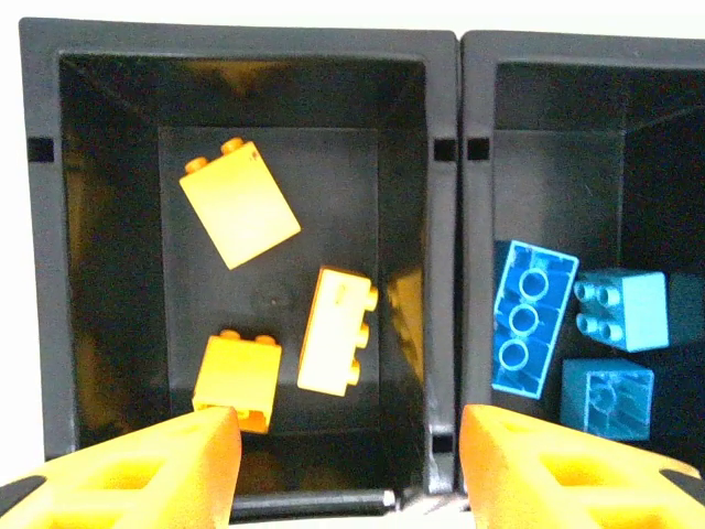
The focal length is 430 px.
For a narrow frame that holds only half the photo, left or right, which half should go in so the blue lego at (537, 276) is included?
Answer:
right
In a mirrored copy of this image, which would be further left, the yellow brick at (238, 203) or the blue brick at (622, 314)?
Answer:
the blue brick
If the blue lego at (537, 276) were in the middle of the frame, which direction, left or right, would the camera turn to put the yellow brick at (238, 203) there instead?
Answer:
left
Suppose the picture is drawn on a screen starting at its top row. Which shows up first, the blue brick at (622, 314) or the yellow brick at (238, 203)?
Answer:
the yellow brick
